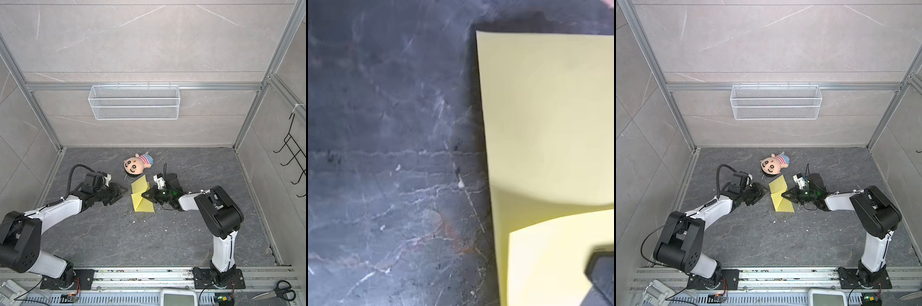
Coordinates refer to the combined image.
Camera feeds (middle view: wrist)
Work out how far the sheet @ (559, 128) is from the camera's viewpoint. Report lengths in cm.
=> 15.2 centimeters.
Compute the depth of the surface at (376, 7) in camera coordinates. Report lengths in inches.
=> 5.8 inches.
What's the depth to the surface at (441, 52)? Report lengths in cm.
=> 16.5 centimeters.
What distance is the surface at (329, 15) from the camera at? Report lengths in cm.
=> 13.8 centimeters.
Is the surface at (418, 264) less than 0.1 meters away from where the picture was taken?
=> No.
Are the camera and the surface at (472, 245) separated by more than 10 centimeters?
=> Yes.
